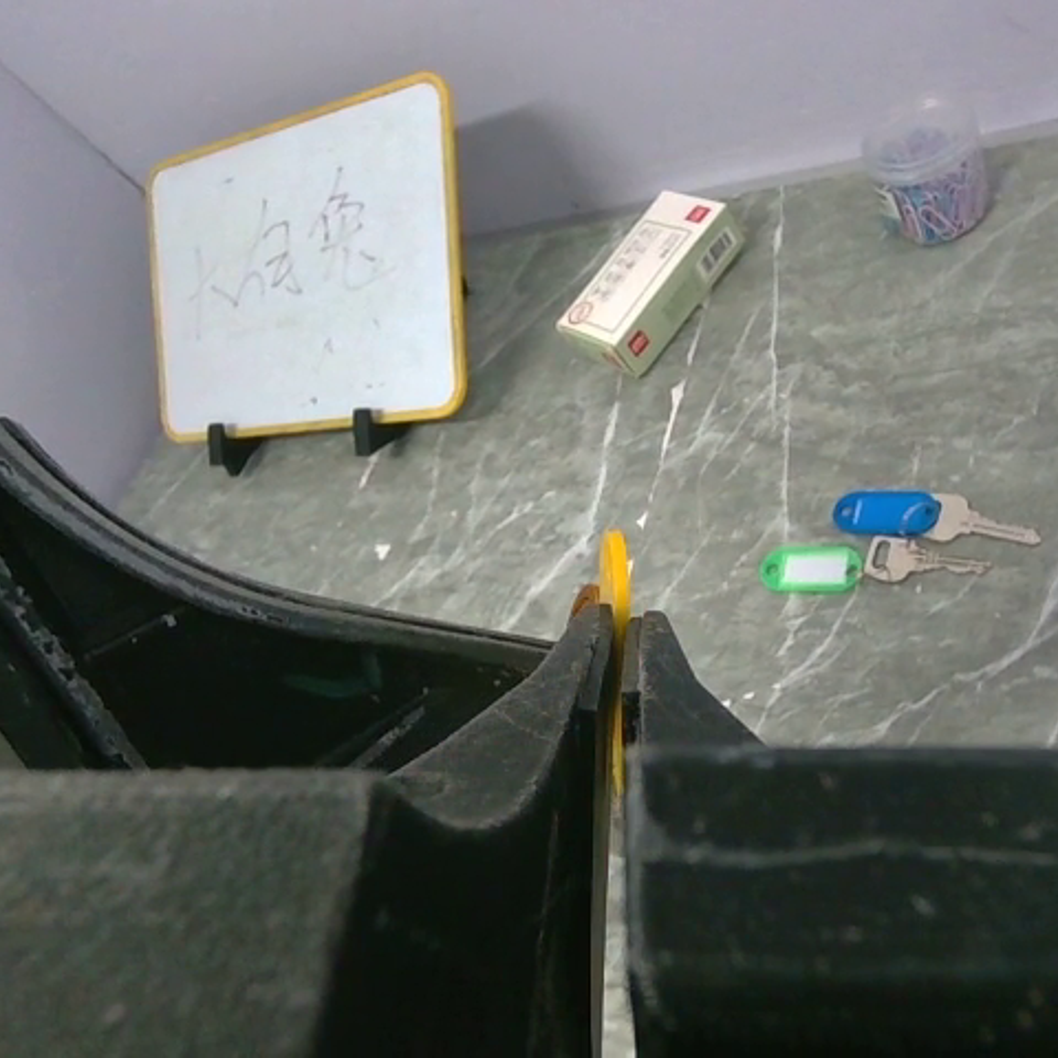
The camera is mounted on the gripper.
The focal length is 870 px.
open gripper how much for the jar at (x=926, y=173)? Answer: Around 6 cm
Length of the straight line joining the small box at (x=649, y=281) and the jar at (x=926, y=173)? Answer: Around 16 cm
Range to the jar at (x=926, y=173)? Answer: Around 44 cm
